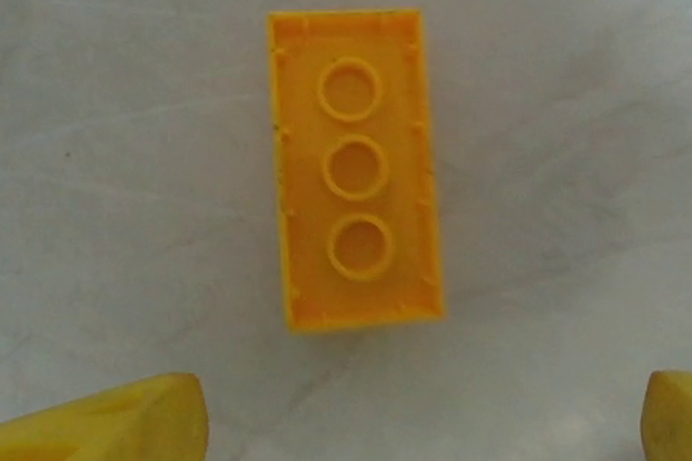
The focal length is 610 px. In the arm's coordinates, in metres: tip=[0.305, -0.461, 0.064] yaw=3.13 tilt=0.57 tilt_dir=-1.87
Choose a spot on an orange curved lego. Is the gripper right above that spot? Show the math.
Orange curved lego: at (359, 238)
Spot straight below the gripper: (388, 353)
Gap right in the image ≈ -0.007 m
Gap up in the image ≈ 0.026 m
Image right, in the arm's axes = (cos(yaw), sin(yaw)) = (cos(3.13), sin(3.13)) = (-1.000, 0.012)
Image up, in the arm's axes = (-sin(yaw), cos(yaw)) = (-0.012, -1.000)
Move = gap right × image right + gap up × image up = -0.007 × (-1.000, 0.012) + 0.026 × (-0.012, -1.000) = (0.007, -0.026) m
New position = tip + move = (0.305, -0.461) + (0.007, -0.026) = (0.312, -0.487) m
Length of the move = √(0.007² + (-0.026)²) = 0.027 m
Lined up (within 0.02 m)? 0.027 ≥ 0.02, so no
